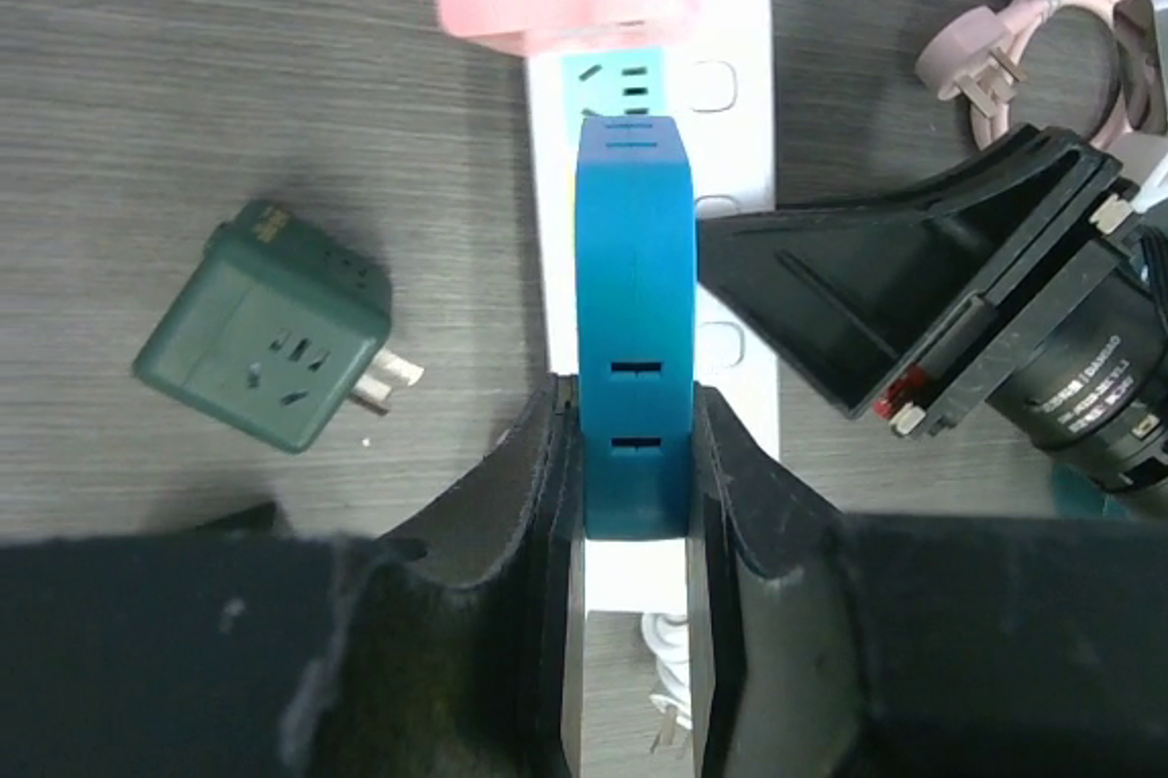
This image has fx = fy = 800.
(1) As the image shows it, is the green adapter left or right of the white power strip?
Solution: left
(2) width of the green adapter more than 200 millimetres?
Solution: nope
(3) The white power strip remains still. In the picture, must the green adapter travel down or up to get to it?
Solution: up
